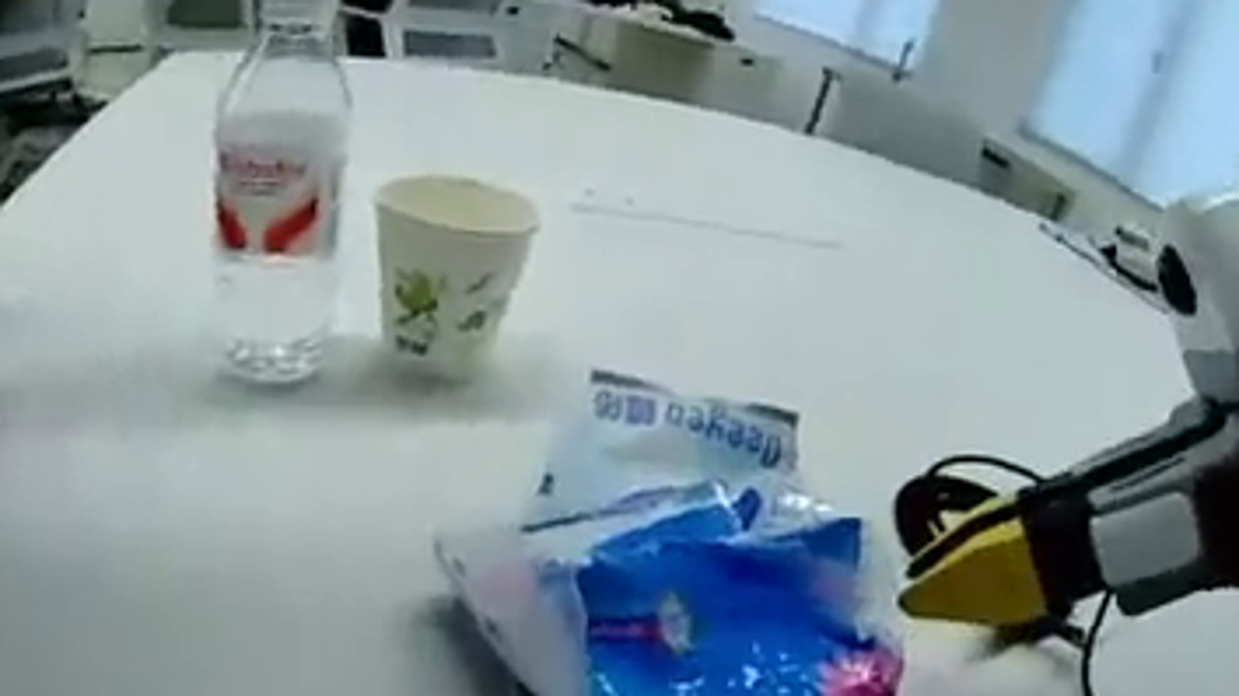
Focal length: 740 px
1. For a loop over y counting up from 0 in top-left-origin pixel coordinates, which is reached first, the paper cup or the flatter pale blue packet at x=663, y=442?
the paper cup
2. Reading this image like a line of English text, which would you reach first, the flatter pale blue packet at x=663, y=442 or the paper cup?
the paper cup
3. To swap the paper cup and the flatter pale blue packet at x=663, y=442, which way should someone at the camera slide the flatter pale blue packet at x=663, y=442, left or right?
left
